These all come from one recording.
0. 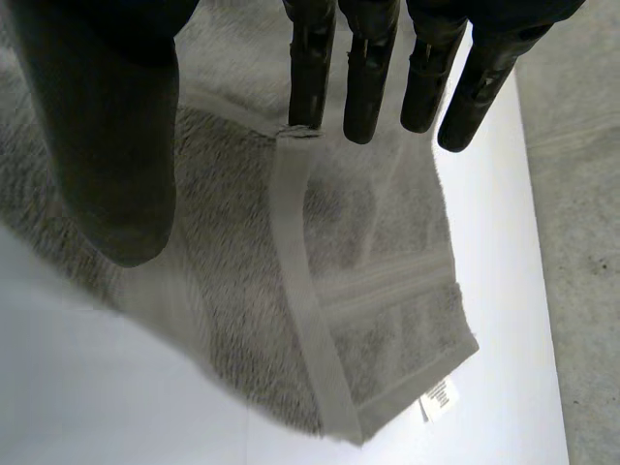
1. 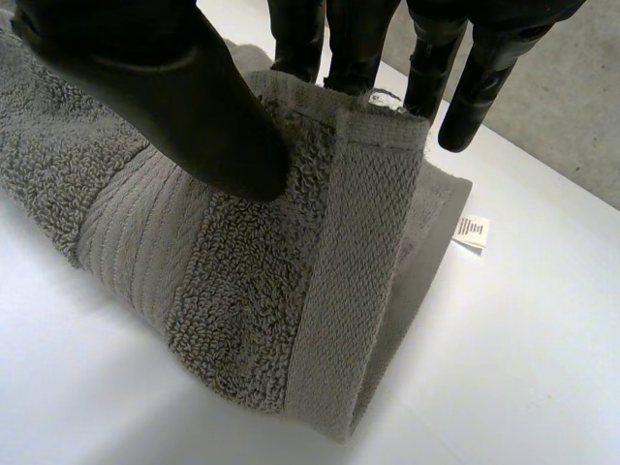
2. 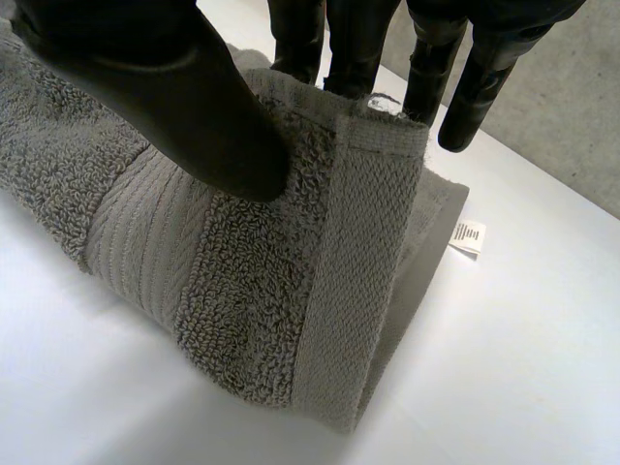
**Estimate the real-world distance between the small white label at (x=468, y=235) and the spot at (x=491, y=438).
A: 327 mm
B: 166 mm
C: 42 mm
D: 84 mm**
B

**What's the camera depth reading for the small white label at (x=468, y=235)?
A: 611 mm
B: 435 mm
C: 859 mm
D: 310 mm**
D

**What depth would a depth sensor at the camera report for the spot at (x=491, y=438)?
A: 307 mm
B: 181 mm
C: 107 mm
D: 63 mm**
B

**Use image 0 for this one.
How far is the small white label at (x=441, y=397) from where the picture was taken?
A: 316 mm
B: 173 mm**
A

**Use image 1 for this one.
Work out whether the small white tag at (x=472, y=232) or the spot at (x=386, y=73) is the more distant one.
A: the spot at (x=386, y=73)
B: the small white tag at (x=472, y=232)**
A

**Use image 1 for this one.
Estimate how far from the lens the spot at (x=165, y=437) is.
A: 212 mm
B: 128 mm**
B

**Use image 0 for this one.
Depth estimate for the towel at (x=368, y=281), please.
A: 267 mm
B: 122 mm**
A

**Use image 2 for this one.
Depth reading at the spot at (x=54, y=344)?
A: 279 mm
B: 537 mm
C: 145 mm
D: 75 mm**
C

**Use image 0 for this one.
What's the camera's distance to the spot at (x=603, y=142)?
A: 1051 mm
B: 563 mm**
B

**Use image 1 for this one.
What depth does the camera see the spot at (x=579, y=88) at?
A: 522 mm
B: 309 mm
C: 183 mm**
A

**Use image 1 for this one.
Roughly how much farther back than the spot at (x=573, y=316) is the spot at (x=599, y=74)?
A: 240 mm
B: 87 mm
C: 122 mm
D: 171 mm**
A

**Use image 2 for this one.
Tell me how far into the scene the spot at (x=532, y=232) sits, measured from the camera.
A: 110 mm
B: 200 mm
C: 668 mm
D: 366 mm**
D

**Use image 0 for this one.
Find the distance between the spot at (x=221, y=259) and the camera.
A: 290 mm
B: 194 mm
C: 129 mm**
B

